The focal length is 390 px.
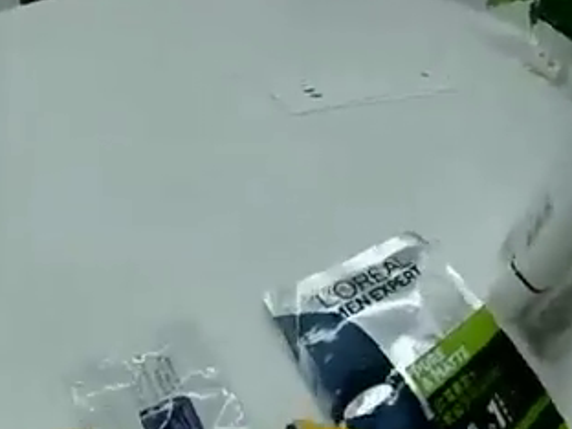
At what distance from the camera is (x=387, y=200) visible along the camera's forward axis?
245mm

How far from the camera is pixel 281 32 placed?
0.452 metres

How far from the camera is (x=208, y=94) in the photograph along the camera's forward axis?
0.989 feet

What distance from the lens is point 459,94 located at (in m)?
0.425

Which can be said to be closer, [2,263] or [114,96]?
[2,263]

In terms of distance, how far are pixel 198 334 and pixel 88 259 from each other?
0.067 m

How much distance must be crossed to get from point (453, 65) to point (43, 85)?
1.758 feet

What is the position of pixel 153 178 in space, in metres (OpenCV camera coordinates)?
(-0.077, -0.022, 0.218)

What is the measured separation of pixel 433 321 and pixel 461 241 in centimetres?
7.2

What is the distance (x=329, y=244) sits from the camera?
207mm

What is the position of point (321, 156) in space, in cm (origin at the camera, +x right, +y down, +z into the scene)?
(2.5, -3.9, 26.4)

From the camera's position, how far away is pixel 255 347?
0.157m

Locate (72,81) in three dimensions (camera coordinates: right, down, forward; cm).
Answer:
(-18.3, -12.6, 29.7)

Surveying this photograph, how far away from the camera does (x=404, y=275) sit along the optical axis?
0.201 metres

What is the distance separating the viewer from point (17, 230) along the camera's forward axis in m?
0.171

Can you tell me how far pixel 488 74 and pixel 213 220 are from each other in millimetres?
565

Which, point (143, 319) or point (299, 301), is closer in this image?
point (143, 319)

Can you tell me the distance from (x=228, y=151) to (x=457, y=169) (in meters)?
0.184

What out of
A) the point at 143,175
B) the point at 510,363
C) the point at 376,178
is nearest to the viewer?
the point at 510,363

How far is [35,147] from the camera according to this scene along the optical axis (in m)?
0.223

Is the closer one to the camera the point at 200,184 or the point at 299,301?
the point at 299,301

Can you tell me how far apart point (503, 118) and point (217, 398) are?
1.479 ft

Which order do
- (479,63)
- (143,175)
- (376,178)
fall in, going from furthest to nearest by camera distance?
(479,63) > (376,178) > (143,175)
